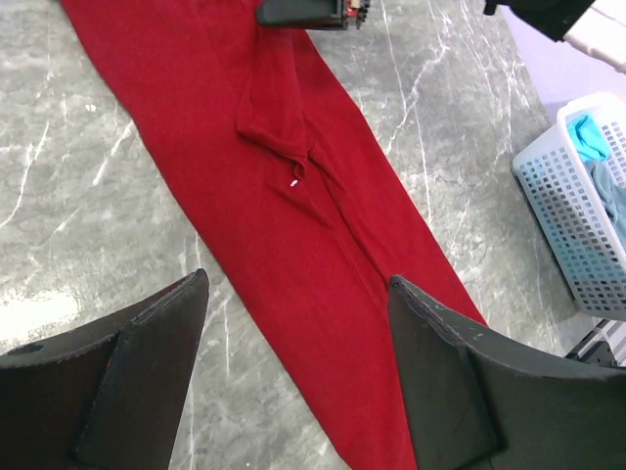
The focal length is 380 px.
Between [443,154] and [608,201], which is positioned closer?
[443,154]

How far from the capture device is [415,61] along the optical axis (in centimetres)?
55.6

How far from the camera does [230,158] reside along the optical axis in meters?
0.353

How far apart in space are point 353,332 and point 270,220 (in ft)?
0.448

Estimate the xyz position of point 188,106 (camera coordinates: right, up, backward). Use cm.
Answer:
(-11.2, 11.9, -34.5)

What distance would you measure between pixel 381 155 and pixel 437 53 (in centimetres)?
26.1

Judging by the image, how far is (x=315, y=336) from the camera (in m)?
0.356

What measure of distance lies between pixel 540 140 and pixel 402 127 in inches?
8.73

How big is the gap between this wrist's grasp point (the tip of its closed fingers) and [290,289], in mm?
208

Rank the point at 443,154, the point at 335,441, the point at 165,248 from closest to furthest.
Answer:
the point at 165,248, the point at 335,441, the point at 443,154

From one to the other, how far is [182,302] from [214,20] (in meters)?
0.360

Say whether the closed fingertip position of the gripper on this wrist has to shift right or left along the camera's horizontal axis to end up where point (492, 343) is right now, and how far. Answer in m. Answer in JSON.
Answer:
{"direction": "right", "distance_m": 0.045}

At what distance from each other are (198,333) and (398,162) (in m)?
0.394

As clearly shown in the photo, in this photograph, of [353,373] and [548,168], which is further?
[548,168]

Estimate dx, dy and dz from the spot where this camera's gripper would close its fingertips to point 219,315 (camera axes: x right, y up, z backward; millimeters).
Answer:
(-71, -47, -169)

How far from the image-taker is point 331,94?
0.441m

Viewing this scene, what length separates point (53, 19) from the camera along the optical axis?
1.023 feet

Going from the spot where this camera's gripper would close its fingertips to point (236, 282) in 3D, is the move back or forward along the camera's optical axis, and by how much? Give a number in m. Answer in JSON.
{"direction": "forward", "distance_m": 0.181}

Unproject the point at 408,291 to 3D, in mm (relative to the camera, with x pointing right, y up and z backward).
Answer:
(31, -17, -122)

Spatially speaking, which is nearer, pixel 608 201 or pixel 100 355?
pixel 100 355

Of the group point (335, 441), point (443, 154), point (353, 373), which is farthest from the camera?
point (443, 154)

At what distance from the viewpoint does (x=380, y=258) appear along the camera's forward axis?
41.7 cm

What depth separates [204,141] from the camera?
1.131 feet

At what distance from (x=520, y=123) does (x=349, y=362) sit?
0.555 metres

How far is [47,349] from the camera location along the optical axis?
75 millimetres

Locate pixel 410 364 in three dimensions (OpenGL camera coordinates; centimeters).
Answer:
(3.0, -3.8, -11.4)

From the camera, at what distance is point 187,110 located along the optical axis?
0.343 metres
